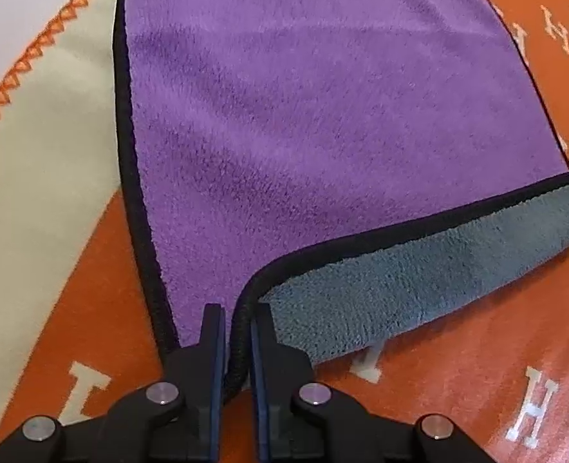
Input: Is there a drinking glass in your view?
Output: No, there isn't.
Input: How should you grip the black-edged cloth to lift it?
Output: Pinch the edge gently and lift slowly.
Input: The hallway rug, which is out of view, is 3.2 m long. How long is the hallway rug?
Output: The hallway rug is 3.2 m long.
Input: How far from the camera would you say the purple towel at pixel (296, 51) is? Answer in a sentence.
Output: From the viewpoint of this photo, the purple towel at pixel (296, 51) is 0.185 m away.
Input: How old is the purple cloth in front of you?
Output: I can't tell its age from the photo.
